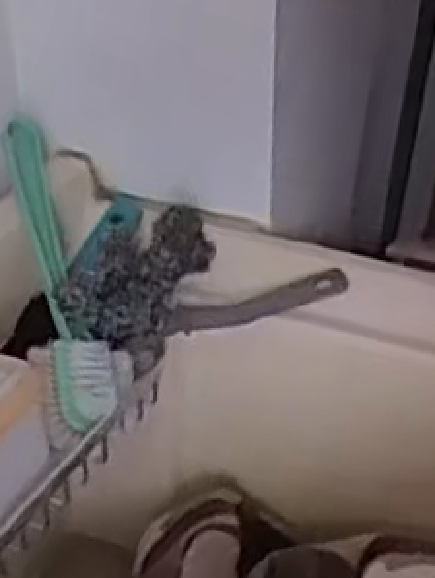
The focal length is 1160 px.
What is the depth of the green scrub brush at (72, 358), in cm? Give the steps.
Edge pixels: (25, 115), (79, 439)
True size across the line of sight: about 19.1 cm
Size in pixels = sqrt((79 - 25)^2 + (439 - 115)^2) = 328 px
Distance = focal length * true size / size in pixels = 1160 * 19.1 / 328 = 67.5 cm
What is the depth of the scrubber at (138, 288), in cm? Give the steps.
Edge pixels: (179, 204), (100, 342)
True size across the line of sight: about 9.2 cm
Size in pixels = sqrt((179 - 100)^2 + (342 - 204)^2) = 159 px
Distance = focal length * true size / size in pixels = 1160 * 9.2 / 159 = 67.1 cm
